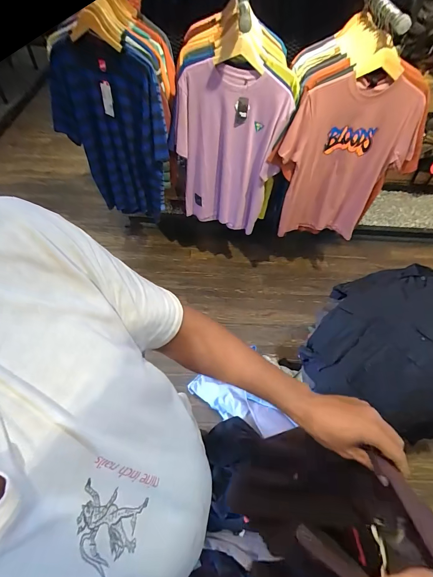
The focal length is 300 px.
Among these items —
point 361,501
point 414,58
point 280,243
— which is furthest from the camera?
point 280,243

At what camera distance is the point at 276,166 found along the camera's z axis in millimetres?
1277

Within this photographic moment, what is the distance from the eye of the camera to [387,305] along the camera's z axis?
1050mm

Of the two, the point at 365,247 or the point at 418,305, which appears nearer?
the point at 418,305

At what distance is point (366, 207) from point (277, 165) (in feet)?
1.59

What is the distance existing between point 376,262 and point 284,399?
1796mm

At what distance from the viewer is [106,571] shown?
251 mm

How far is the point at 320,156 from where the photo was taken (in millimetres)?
1232

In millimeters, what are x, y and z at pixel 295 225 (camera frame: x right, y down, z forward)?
(400, -322, 1531)

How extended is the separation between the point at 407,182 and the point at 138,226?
1.89m

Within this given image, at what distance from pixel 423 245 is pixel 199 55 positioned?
183.4 centimetres

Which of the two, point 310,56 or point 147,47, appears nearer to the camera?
point 310,56

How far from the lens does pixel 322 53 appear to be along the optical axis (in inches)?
41.88

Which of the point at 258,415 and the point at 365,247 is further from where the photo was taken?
the point at 365,247

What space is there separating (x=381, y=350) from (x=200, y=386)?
2.674 ft

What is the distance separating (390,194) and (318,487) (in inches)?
88.25

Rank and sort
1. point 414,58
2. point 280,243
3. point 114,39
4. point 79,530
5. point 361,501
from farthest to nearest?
point 280,243 → point 414,58 → point 114,39 → point 361,501 → point 79,530

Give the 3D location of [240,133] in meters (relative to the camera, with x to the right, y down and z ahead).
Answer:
(0.097, -0.638, 1.235)

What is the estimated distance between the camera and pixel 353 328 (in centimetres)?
103.6

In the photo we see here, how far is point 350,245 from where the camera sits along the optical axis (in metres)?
2.01

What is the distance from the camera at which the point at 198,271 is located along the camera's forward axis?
193.1 cm

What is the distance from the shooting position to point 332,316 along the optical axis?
109.8cm

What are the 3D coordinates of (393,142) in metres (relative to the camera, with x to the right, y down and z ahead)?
(0.673, -0.553, 1.141)
